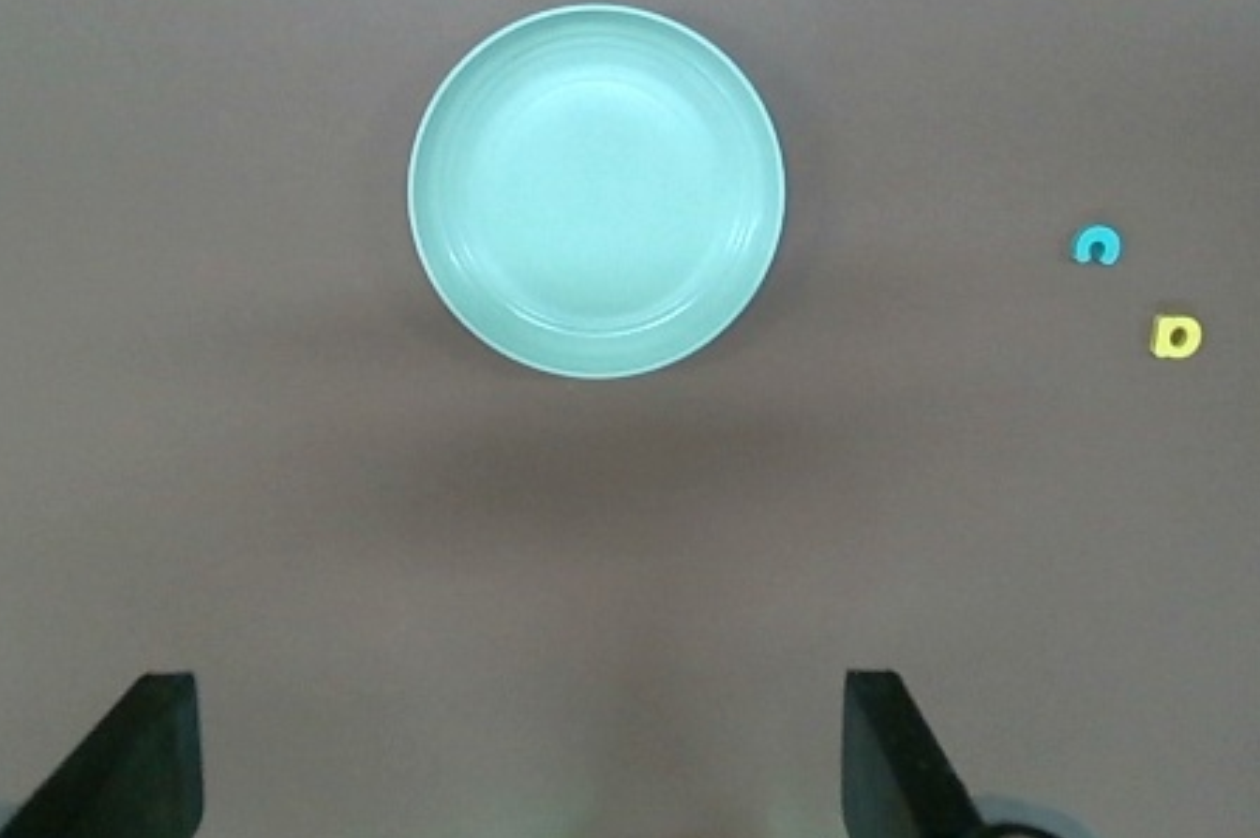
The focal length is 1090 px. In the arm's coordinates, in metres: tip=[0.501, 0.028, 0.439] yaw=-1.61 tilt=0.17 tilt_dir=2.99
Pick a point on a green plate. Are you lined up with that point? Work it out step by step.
Green plate: at (594, 158)
Spot straight below the gripper: (587, 193)
Gap right in the image ≈ 0.004 m
Gap up in the image ≈ 0.018 m
Image right, in the arm's axes = (cos(yaw), sin(yaw)) = (cos(-1.61), sin(-1.61)) = (-0.039, -0.999)
Image up, in the arm's axes = (-sin(yaw), cos(yaw)) = (0.999, -0.039)
Move = gap right * image right + gap up * image up = 0.004 * (-0.039, -0.999) + 0.018 * (0.999, -0.039) = (0.018, -0.005) m
Goal = tip + move = (0.501, 0.028) + (0.018, -0.005) = (0.519, 0.023) m
Distance to move = sqrt(0.018^2 + (-0.005)^2) = 0.019 m
Lined up (within 0.02 m)? 0.019 < 0.02, so yes
